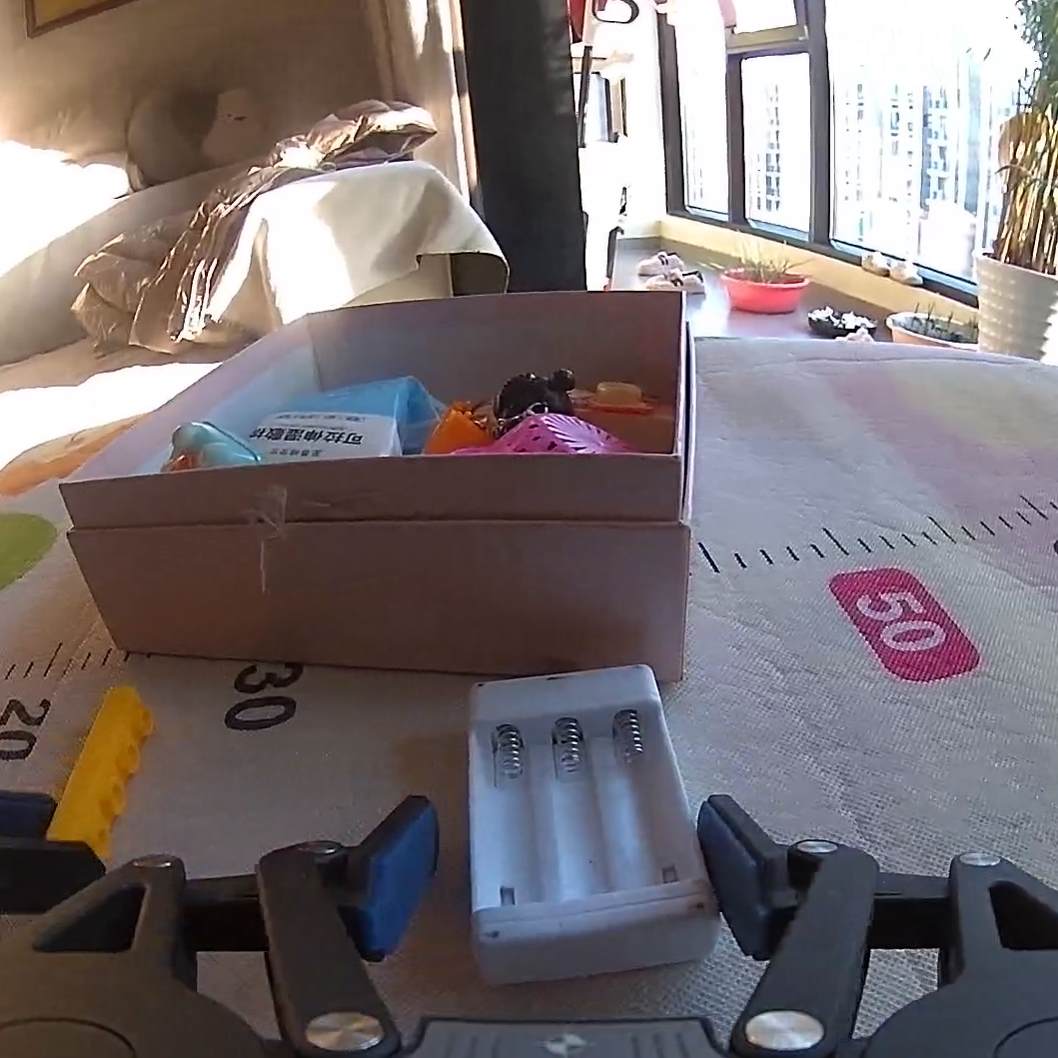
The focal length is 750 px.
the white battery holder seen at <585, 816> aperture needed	0.042m
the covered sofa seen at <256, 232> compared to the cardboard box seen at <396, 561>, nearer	the cardboard box
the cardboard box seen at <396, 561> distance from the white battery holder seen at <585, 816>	0.091m
